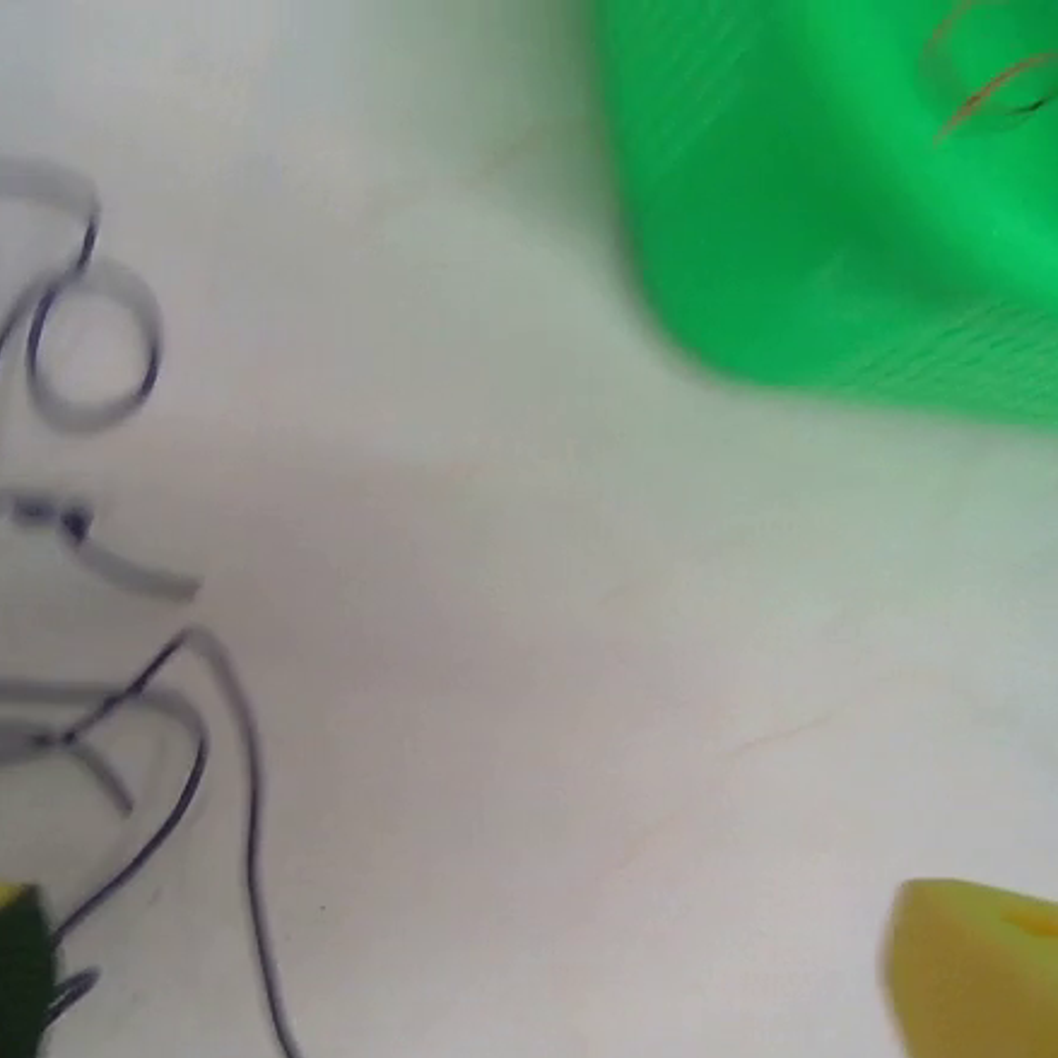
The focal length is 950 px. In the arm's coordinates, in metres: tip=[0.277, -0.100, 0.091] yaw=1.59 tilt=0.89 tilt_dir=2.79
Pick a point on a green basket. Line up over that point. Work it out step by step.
Green basket: pixel (919, 203)
Where the gripper would land: (279, 933)
Gap right in the picture ≈ 0.073 m
Gap up in the picture ≈ 0.105 m
Picture right, in the arm's axes = (cos(yaw), sin(yaw)) = (cos(1.59), sin(1.59)) = (-0.019, 1.000)
Picture up, in the arm's axes = (-sin(yaw), cos(yaw)) = (-1.000, -0.019)
Move = gap right × picture right + gap up × picture up = 0.073 × (-0.019, 1.000) + 0.105 × (-1.000, -0.019) = (-0.106, 0.071) m
Target = tip + move = (0.277, -0.100) + (-0.106, 0.071) = (0.171, -0.029) m
Distance to move = √((-0.106)² + 0.071²) = 0.128 m
Lined up before moving (within 0.02 m)? 0.128 ≥ 0.02, so no
